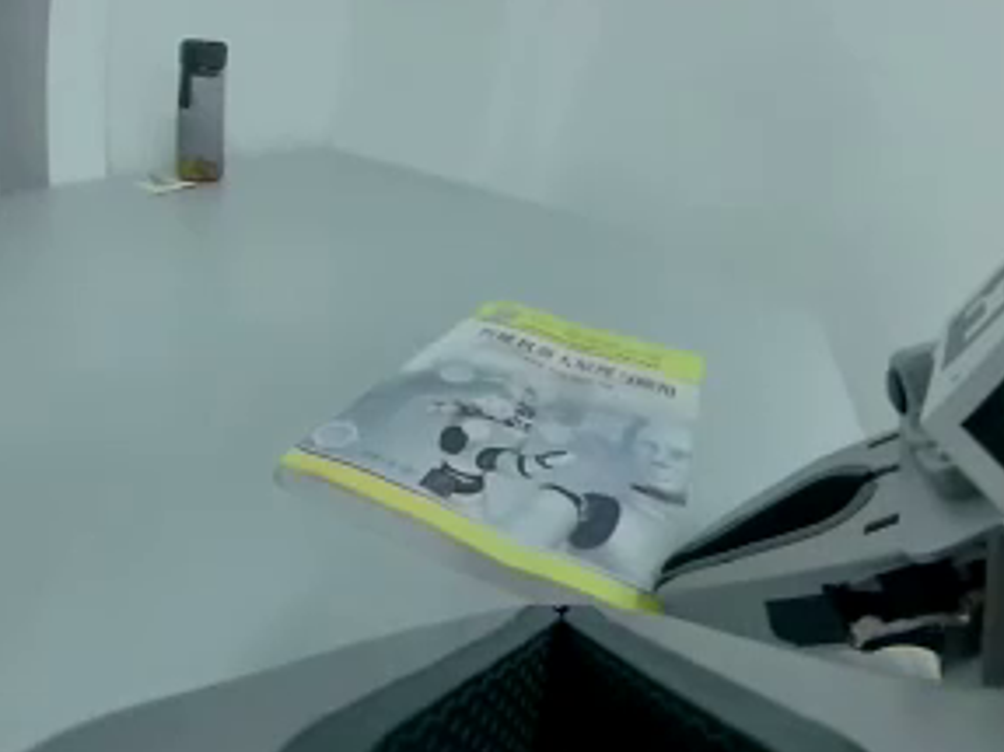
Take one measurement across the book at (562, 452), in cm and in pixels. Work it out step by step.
Physical size ≈ 19.7 cm
Edges: (359, 397), (686, 487)
Apparent size = √((686 − 359)² + (487 − 397)²) = 339 px
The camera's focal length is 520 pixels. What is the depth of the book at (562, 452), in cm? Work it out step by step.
Depth = focal length × physical size ÷ apparent size = 520 × 19.7 ÷ 339 = 30.2 cm
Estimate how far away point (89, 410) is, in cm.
23.2
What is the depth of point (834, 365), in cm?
53.3
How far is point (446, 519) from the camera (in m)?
0.234
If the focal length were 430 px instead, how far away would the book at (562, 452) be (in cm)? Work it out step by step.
Depth = focal length × physical size ÷ apparent size = 430 × 19.7 ÷ 339 = 25.0 cm
